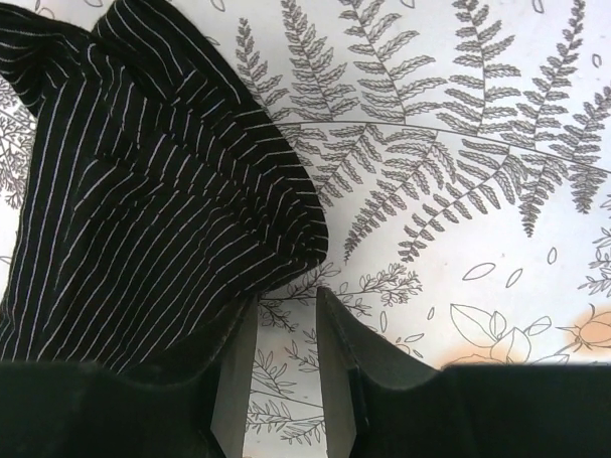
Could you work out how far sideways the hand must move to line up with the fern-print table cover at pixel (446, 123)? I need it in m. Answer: Roughly 0.055 m right for the fern-print table cover.
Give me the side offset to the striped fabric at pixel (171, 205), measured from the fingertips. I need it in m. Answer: It's 0.043 m left.
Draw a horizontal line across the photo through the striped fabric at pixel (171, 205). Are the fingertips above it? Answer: No.
